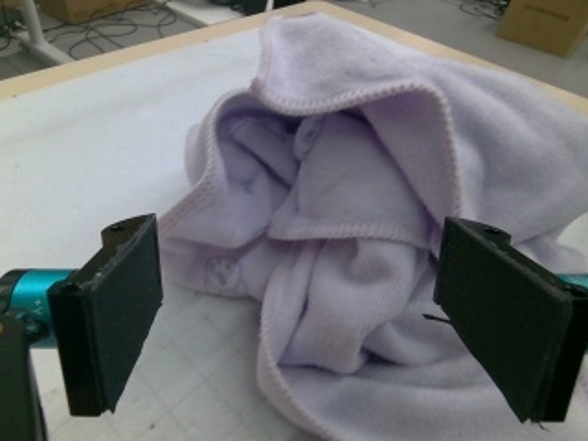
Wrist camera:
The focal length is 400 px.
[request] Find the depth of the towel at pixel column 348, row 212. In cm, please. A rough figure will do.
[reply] 15 centimeters.
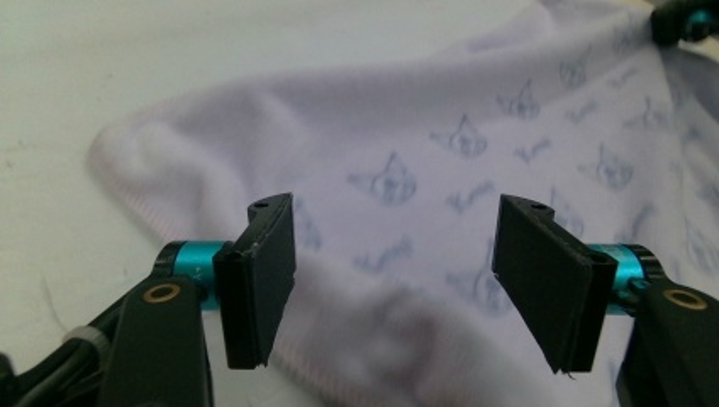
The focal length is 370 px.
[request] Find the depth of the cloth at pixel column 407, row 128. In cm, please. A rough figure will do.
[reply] 18 centimeters.
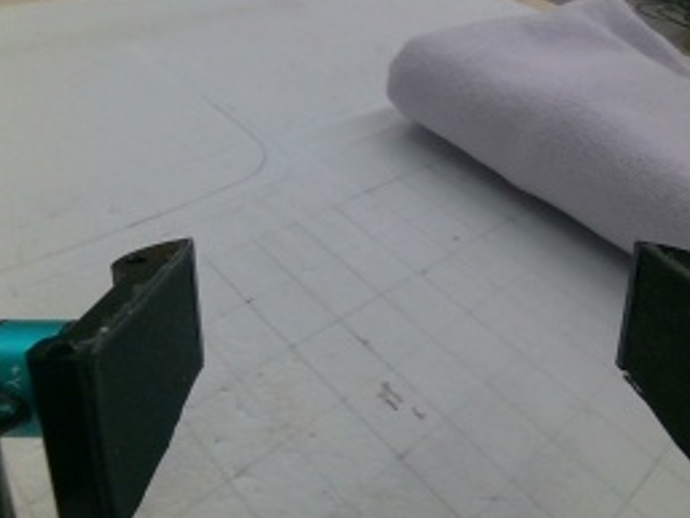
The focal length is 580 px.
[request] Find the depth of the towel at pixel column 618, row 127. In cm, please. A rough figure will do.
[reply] 22 centimeters.
